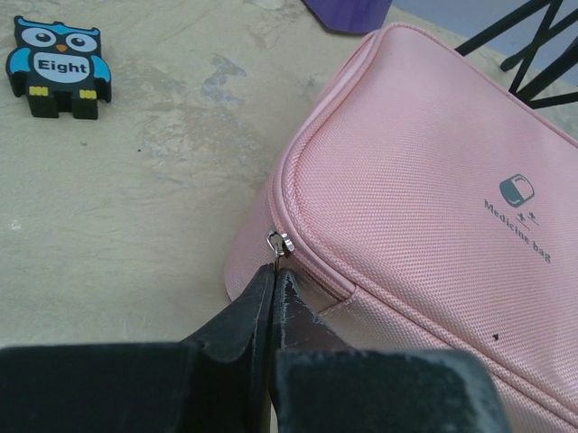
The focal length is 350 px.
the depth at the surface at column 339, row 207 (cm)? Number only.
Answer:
14.2
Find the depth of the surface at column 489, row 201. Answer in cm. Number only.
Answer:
18.5
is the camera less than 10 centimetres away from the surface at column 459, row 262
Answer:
Nope.
